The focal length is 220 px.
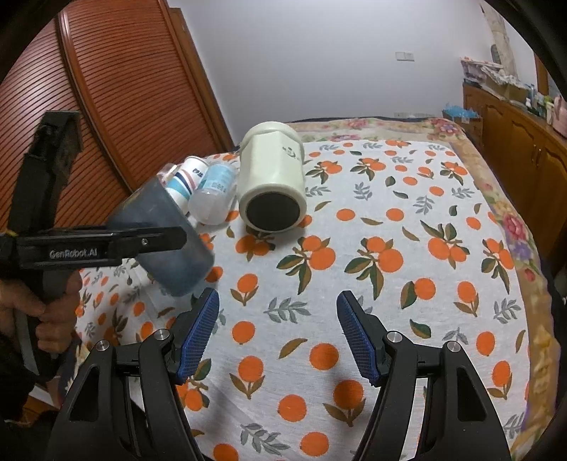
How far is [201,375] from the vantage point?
0.15 meters

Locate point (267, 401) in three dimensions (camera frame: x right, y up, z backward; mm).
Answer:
(-8, -119, -123)

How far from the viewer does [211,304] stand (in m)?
0.10

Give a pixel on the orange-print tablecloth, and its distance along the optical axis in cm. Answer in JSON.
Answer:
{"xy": [389, 248], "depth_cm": 18.9}

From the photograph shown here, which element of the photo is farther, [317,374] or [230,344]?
[230,344]

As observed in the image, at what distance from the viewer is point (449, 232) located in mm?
176

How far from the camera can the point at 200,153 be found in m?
1.20

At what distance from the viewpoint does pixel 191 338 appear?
75 mm

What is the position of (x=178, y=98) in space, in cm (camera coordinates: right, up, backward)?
(-56.6, 77.5, -96.7)

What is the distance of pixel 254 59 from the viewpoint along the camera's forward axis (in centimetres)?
161.2

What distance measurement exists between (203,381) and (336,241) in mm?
180

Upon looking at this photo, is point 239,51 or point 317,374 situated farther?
point 239,51

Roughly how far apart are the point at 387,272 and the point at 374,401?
0.11 meters

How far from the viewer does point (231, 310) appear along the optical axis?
0.19m

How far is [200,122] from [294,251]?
1284 millimetres

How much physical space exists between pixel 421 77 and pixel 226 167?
7.060 feet

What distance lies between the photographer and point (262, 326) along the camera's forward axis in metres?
0.17

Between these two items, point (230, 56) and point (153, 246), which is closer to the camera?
point (153, 246)
